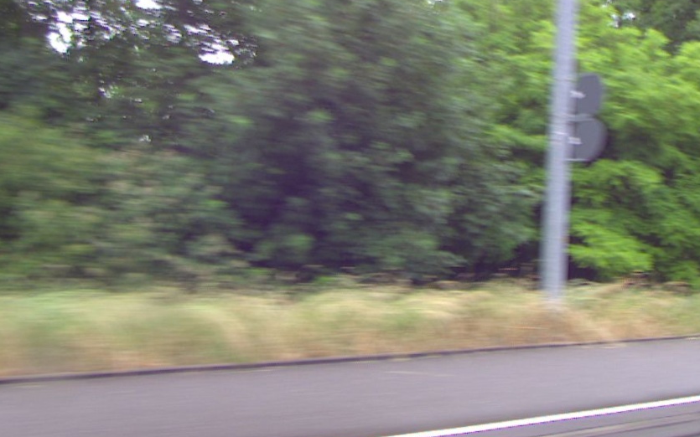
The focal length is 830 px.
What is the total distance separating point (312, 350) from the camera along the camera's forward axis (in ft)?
29.9

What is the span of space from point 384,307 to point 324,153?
2649mm

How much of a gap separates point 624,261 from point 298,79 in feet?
25.6

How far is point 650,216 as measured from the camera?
17.0 meters

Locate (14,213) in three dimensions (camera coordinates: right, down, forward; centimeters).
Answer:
(-421, -7, 1008)

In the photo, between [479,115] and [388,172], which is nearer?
[388,172]

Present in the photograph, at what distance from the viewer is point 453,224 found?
14965 millimetres

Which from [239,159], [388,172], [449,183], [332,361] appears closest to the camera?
[332,361]

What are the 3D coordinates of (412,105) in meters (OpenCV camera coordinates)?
(0.93, -1.66, 12.81)

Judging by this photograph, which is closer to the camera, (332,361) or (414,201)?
(332,361)

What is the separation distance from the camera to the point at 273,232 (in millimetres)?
12063

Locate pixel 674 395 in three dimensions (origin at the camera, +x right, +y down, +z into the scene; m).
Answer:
(3.16, 1.68, 8.27)

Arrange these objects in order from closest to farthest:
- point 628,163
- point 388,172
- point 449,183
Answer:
point 388,172
point 449,183
point 628,163

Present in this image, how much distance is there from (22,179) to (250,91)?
3.19 metres

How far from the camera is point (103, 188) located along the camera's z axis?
11.3 metres

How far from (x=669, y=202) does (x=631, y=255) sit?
2.04m

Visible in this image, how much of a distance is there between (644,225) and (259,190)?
8950 mm

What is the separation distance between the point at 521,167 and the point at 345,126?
17.6 feet

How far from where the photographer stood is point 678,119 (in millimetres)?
16169

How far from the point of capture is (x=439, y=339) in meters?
10.2

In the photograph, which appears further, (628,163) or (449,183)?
(628,163)

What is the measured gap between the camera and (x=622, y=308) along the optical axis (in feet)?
43.1

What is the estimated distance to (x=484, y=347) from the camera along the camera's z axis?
10.3 meters
